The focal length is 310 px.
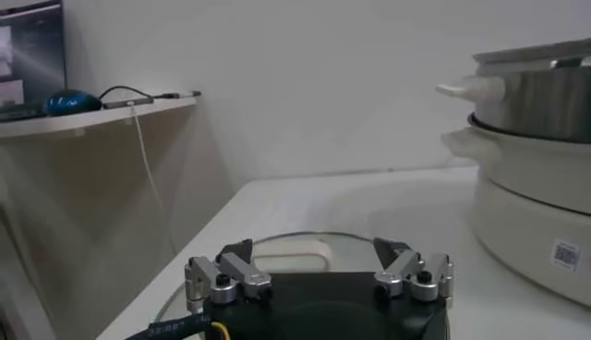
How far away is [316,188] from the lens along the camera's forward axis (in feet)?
2.059

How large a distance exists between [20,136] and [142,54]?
38.6cm

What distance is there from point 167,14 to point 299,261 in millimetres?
640

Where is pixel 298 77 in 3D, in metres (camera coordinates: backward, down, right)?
(-0.652, -0.209, 0.007)

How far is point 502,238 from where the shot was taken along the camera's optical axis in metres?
0.308

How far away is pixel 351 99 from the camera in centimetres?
64.4

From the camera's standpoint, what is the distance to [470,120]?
0.342m

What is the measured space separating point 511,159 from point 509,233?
76 millimetres

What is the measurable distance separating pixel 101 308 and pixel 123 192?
470mm

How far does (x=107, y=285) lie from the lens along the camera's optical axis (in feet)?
3.188

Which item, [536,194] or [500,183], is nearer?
[536,194]

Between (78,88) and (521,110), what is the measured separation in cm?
91.7

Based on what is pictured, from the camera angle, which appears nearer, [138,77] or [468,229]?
[468,229]

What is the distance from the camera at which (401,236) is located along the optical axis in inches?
15.97

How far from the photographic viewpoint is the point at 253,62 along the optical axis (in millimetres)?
661

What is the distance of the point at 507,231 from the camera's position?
0.299 metres

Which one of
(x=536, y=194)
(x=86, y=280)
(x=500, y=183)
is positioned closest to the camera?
(x=536, y=194)

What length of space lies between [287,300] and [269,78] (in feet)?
1.921

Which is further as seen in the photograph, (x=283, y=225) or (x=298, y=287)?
(x=283, y=225)

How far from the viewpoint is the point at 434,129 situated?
24.74 inches

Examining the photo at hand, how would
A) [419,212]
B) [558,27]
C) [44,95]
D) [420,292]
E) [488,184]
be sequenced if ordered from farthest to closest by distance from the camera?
[44,95] > [558,27] > [419,212] > [488,184] > [420,292]

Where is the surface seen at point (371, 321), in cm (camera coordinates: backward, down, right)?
(-13.3, 6.4, 3.3)

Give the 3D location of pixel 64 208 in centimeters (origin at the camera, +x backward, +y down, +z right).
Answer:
(-90.1, 9.9, -69.1)
